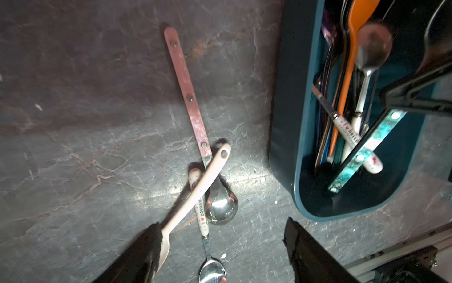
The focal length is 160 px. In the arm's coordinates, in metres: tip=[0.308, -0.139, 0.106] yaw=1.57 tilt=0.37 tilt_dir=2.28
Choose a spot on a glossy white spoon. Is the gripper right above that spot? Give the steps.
Glossy white spoon: pixel (195, 193)
Going straight down, the gripper lands at: (203, 174)
Offset right in the picture ≈ -0.009 m
Offset up in the picture ≈ -0.018 m
Picture right, in the arm's axes = (cos(yaw), sin(yaw)) = (cos(1.57), sin(1.57)) = (0.001, 1.000)
Picture up, in the arm's axes = (-sin(yaw), cos(yaw)) = (-1.000, 0.001)
Move = offset right · picture right + offset up · picture up = -0.009 · (0.001, 1.000) + (-0.018) · (-1.000, 0.001) = (0.018, -0.009) m
New position = tip + move = (0.308, -0.139) + (0.018, -0.009) = (0.326, -0.148) m
Length of the move = √(0.018² + (-0.009)²) = 0.02012 m
Lined up (within 0.02 m)? 0.02012 ≥ 0.02, so no
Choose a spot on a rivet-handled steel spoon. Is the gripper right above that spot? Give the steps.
Rivet-handled steel spoon: pixel (186, 97)
Going straight down, the gripper lands at: (203, 174)
Offset right in the picture ≈ -0.013 m
Offset up in the picture ≈ 0.074 m
Picture right, in the arm's axes = (cos(yaw), sin(yaw)) = (cos(1.57), sin(1.57)) = (0.001, 1.000)
Picture up, in the arm's axes = (-sin(yaw), cos(yaw)) = (-1.000, 0.001)
Move = offset right · picture right + offset up · picture up = -0.013 · (0.001, 1.000) + 0.074 · (-1.000, 0.001) = (-0.074, -0.013) m
New position = tip + move = (0.308, -0.139) + (-0.074, -0.013) = (0.234, -0.152) m
Length of the move = √((-0.074)² + (-0.013)²) = 0.075 m
Lined up (within 0.02 m)? 0.075 ≥ 0.02, so no
